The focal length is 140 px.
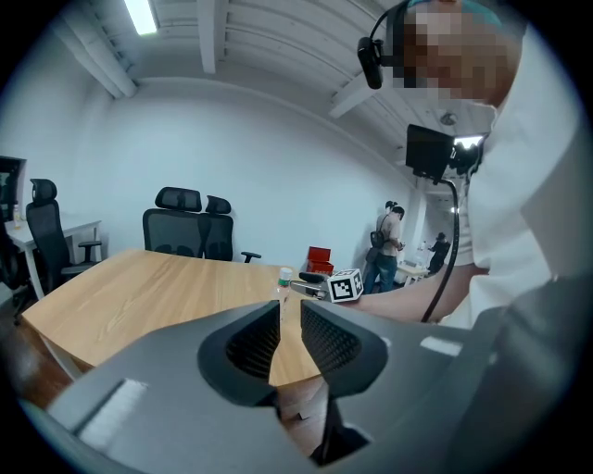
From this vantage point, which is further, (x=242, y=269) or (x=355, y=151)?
(x=355, y=151)

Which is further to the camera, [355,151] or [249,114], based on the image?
[355,151]

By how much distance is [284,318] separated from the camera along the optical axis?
1.421 ft

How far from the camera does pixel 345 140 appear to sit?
61.34 inches

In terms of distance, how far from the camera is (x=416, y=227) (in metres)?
2.283

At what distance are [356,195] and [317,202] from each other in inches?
24.75

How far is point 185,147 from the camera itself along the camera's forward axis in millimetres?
993

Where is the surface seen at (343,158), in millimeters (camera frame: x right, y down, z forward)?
(604, -988, 1607)

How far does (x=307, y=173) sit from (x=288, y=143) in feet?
1.250

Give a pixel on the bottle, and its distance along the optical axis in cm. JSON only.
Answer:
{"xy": [283, 282], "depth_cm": 38.9}

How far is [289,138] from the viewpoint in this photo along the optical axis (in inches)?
52.17

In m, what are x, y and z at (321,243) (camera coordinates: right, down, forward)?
(0.318, 0.090, 1.754)

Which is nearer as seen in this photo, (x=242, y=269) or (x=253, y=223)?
(x=242, y=269)

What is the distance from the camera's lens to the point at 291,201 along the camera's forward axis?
58.99 inches

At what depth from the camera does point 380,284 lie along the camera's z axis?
170.0 centimetres

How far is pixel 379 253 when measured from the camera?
1783mm

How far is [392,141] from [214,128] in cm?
239.6

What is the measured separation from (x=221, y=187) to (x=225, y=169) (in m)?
0.174
